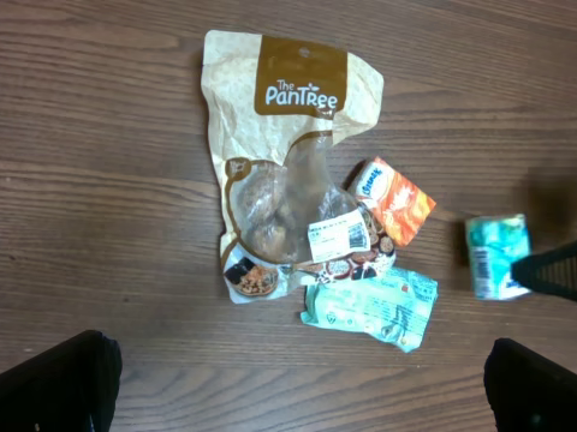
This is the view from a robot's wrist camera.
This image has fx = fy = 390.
Query: Based on this photo, what's the distance between the teal wrapper seen at (498, 235) and the light-green packet seen at (378, 306)? [cm]
Result: 12.6 centimetres
Query: What is the real-world size of the white barcode label seen at (338, 235) at its longest? [cm]
Result: 4.7 centimetres
Query: I'd like the distance from the camera to the white barcode label seen at (338, 235). [cm]
Result: 30.9 centimetres
Query: What's the distance from my viewpoint to the orange packet seen at (399, 204)? [cm]
Result: 35.1 centimetres
